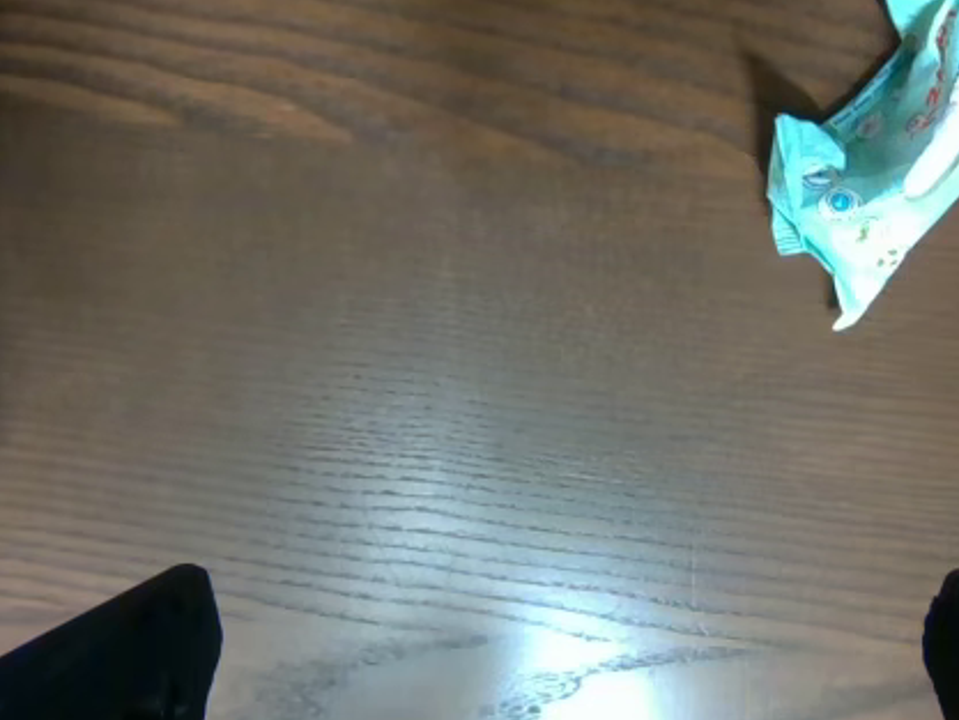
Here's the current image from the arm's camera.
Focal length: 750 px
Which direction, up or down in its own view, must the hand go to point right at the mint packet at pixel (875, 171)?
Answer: up
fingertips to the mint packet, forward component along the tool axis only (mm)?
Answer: 167 millimeters
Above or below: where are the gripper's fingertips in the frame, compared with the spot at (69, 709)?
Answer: above
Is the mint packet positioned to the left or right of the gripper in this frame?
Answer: right
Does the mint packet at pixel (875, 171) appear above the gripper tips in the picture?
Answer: yes
